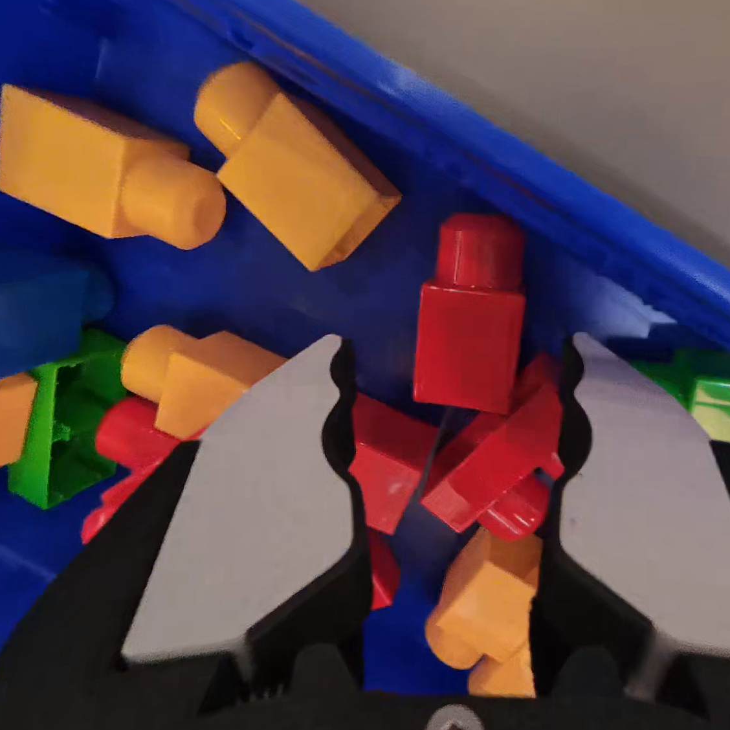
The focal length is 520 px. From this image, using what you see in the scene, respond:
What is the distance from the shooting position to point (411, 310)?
19.1 centimetres

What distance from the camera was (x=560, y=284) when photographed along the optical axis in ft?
0.559

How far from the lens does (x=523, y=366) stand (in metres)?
0.184

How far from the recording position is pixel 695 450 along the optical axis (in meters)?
0.079

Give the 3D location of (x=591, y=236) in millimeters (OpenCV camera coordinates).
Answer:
(42, -23, 88)

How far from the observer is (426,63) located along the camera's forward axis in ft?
0.545

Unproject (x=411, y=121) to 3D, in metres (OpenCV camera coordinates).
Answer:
(0.009, -0.041, 0.090)

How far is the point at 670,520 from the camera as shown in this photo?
6.8cm

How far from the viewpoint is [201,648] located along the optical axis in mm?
64

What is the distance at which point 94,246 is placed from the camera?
22.2 cm

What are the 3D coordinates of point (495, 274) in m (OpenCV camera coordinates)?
(0.040, -0.027, 0.149)

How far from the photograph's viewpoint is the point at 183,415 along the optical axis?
0.194 meters

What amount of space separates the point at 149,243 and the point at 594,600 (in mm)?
200
